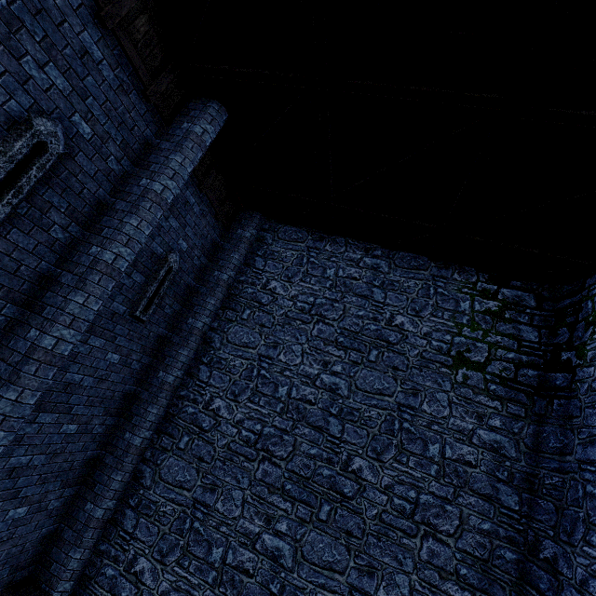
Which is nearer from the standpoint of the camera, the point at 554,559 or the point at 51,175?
the point at 51,175

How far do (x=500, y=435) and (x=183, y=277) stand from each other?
8.17 metres

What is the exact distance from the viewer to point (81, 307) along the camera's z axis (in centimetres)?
455

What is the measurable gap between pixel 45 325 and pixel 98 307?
69 centimetres

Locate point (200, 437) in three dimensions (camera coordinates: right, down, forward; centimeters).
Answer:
(-230, 329, 705)

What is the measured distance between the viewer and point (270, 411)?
708cm

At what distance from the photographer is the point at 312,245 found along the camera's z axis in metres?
8.81

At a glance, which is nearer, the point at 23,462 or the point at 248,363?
the point at 23,462

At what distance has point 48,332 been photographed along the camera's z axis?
14.2 ft

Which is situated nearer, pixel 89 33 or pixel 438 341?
pixel 89 33

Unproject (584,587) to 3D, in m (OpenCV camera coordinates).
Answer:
(4.16, 4.20, 4.32)

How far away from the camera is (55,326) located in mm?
4359

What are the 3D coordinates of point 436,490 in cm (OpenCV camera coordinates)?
(280, 390, 604)

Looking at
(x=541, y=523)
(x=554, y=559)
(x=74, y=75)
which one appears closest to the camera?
(x=74, y=75)

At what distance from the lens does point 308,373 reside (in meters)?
7.32

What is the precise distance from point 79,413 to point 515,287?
10.3 m

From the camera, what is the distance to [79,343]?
219 inches

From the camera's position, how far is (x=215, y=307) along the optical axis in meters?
8.18

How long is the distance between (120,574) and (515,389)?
924 cm

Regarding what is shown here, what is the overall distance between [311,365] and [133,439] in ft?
14.7

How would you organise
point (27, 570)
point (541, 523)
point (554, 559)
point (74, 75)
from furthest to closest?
point (27, 570), point (541, 523), point (554, 559), point (74, 75)

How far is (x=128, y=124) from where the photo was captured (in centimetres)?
520

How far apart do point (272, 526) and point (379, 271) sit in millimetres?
6443
